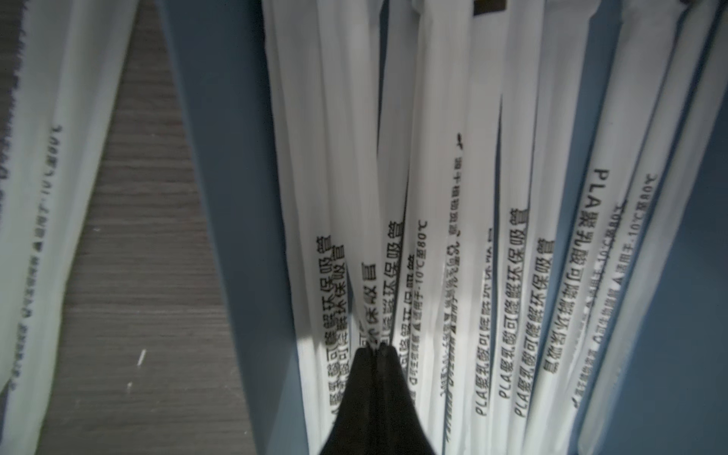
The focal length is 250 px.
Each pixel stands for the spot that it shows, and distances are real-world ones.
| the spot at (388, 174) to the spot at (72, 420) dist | 179 millimetres. |
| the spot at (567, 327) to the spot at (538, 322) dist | 14 millimetres. |
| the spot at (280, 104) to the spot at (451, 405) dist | 140 millimetres. |
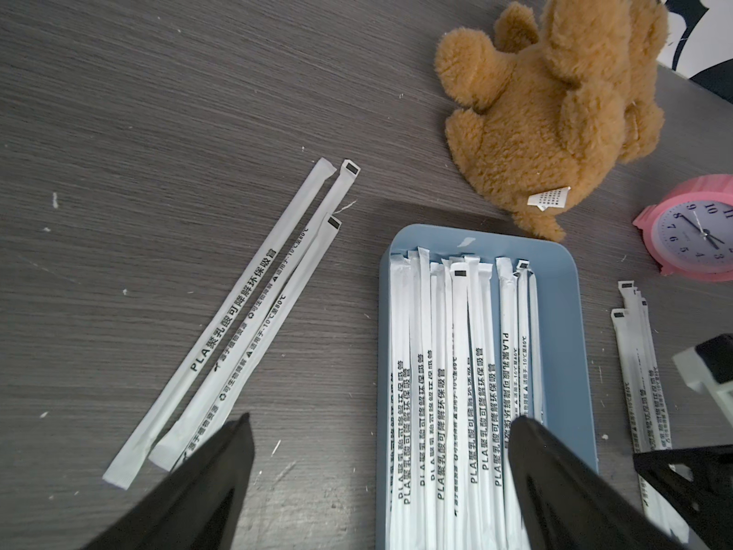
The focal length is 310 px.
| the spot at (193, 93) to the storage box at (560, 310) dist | 355 millimetres. |
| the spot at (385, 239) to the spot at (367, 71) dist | 155 millimetres. |
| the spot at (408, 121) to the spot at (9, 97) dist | 288 millimetres. |
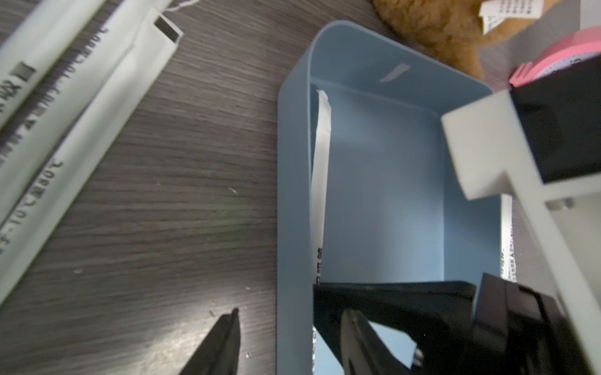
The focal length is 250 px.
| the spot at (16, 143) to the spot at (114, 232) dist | 42 millimetres. |
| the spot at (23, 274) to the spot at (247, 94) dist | 114 millimetres. |
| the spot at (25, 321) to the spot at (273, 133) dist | 125 millimetres. |
